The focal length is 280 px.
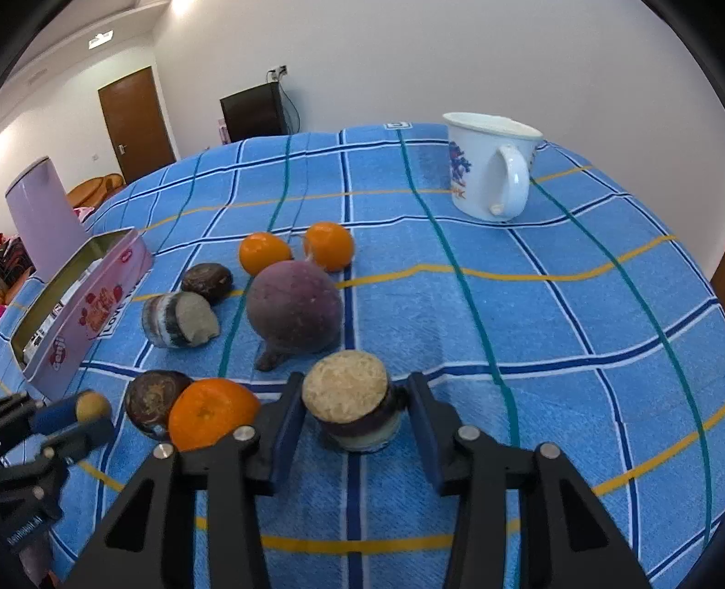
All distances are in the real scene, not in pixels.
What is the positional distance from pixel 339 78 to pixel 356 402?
5.434 feet

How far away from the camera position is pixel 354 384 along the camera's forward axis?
0.103 m

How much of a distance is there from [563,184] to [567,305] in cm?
18.6

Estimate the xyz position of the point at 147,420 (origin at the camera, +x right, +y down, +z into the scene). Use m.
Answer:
(-0.106, 0.060, 0.098)

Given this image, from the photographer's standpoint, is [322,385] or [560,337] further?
[560,337]

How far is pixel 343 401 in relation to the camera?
0.098m

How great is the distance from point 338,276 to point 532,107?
115.3 centimetres

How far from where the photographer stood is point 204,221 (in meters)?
0.290

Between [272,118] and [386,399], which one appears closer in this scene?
[386,399]

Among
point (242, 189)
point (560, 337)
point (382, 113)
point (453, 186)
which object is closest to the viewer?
point (560, 337)

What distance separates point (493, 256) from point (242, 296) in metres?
0.194

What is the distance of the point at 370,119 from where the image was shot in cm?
128.5

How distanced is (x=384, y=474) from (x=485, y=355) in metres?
0.077

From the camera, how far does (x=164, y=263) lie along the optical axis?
241 millimetres

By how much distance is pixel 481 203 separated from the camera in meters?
0.242

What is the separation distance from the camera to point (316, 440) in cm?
11.7

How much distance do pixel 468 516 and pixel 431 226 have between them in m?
0.218

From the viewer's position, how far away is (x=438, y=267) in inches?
7.32

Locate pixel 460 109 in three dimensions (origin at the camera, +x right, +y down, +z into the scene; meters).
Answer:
(0.428, -0.808, 0.979)

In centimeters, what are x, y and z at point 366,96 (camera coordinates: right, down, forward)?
(2.9, -103.0, 119.8)

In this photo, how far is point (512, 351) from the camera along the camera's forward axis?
0.140m

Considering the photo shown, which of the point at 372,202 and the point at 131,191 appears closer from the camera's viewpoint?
the point at 372,202

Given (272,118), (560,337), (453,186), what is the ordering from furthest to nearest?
1. (272,118)
2. (453,186)
3. (560,337)
